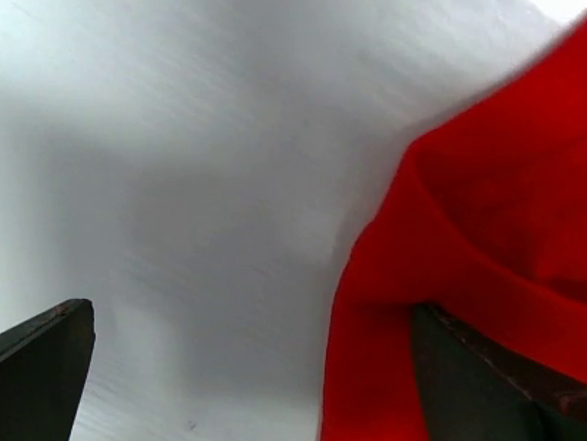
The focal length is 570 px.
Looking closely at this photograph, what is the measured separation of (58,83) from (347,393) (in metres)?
0.114

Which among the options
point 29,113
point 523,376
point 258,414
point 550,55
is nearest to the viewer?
point 523,376

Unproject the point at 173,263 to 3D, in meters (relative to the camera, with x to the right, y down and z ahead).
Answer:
(-0.033, 0.012, 0.154)

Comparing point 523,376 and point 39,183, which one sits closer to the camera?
point 523,376

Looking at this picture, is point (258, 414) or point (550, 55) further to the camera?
point (258, 414)

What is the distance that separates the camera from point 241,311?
0.158 metres

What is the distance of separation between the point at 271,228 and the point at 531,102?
0.214 feet

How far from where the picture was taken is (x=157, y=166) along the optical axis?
0.141 meters

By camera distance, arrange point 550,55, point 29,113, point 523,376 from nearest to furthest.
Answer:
point 523,376, point 550,55, point 29,113

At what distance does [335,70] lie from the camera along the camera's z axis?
12.5cm

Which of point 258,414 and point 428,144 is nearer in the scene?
point 428,144

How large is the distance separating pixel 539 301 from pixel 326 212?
0.180 feet

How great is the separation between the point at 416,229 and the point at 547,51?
4.6 cm

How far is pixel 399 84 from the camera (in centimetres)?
12.5

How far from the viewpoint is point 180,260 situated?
153mm

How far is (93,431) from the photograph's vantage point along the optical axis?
19.0 centimetres

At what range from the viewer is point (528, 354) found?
144 millimetres

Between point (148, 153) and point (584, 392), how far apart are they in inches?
4.15

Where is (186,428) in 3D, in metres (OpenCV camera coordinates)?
(-0.035, 0.069, 0.183)

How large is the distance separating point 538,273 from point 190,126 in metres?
0.089

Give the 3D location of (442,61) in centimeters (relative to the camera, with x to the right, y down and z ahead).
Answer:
(3.1, -3.3, 12.1)

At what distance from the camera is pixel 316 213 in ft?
0.463

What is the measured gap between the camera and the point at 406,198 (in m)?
0.133
